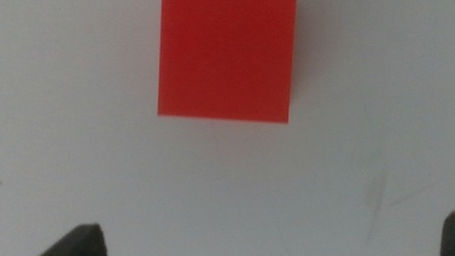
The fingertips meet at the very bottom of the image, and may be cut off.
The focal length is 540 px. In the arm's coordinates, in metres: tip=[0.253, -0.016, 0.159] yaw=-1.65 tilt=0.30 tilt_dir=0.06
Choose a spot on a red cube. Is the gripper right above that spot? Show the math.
Red cube: pixel (226, 22)
Where the gripper would land: (287, 160)
Gap right in the picture ≈ -0.019 m
Gap up in the picture ≈ 0.059 m
Picture right, in the arm's axes = (cos(yaw), sin(yaw)) = (cos(-1.65), sin(-1.65)) = (-0.079, -0.997)
Picture up, in the arm's axes = (-sin(yaw), cos(yaw)) = (0.997, -0.079)
Move = gap right * picture right + gap up * picture up = -0.019 * (-0.079, -0.997) + 0.059 * (0.997, -0.079) = (0.060, 0.014) m
Target = tip + move = (0.253, -0.016) + (0.060, 0.014) = (0.313, -0.002) m
Length of the move = sqrt(0.060^2 + 0.014^2) = 0.062 m
Lined up (within 0.02 m)? 0.062 >= 0.02, so no
